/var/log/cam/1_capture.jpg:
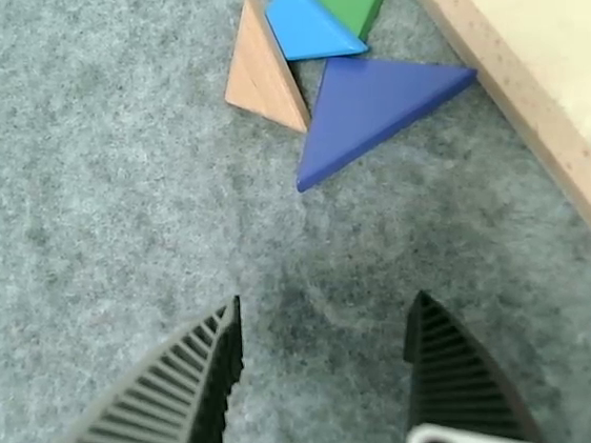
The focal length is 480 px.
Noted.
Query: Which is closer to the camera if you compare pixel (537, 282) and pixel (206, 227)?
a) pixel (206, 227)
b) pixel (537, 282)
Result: b
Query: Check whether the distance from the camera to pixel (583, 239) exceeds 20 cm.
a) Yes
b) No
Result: b
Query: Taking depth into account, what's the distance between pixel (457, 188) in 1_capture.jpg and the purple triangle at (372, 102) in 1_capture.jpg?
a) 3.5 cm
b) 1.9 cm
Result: a
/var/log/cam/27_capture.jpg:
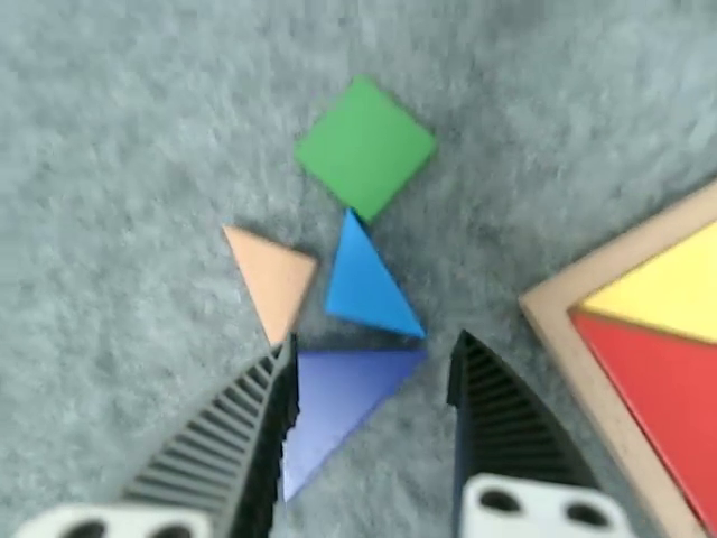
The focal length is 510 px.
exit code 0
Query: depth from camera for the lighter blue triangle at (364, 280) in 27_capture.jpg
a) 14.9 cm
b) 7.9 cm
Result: a
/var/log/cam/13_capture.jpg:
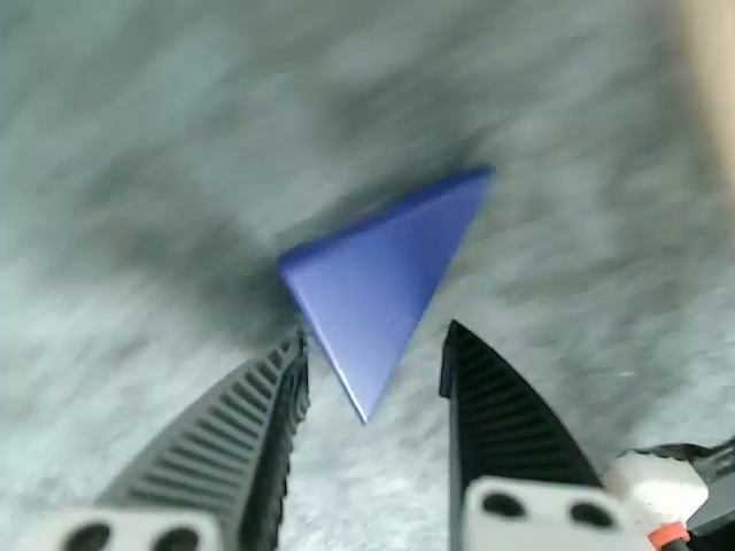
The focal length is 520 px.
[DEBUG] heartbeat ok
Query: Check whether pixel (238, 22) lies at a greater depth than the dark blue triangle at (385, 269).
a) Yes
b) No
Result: b
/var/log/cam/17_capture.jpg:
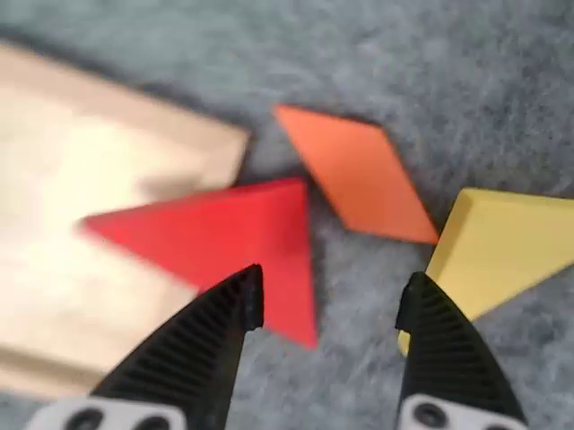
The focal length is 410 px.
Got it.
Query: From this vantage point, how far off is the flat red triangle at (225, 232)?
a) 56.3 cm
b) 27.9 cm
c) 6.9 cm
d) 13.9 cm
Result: d
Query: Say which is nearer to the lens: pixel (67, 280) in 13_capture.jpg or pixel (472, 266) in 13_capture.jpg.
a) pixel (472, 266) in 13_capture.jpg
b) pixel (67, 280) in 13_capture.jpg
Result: b
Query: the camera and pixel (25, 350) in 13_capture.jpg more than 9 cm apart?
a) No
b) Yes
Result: b
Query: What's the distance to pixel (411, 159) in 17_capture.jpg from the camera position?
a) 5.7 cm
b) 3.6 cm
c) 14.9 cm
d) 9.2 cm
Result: c
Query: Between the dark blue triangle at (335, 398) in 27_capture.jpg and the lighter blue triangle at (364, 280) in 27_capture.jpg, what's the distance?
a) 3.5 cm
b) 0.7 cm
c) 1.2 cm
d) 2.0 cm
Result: a
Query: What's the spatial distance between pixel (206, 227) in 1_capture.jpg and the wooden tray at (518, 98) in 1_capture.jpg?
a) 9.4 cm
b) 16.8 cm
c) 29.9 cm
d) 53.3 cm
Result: a
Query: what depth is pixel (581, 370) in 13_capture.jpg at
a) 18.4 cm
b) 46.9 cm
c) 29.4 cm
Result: a
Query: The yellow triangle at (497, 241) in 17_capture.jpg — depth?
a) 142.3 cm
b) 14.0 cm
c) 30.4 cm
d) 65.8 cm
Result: b
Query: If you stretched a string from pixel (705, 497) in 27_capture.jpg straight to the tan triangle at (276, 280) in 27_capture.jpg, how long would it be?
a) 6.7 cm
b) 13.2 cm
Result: b
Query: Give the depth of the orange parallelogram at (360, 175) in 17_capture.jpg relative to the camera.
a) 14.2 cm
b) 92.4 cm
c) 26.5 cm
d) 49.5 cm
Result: a
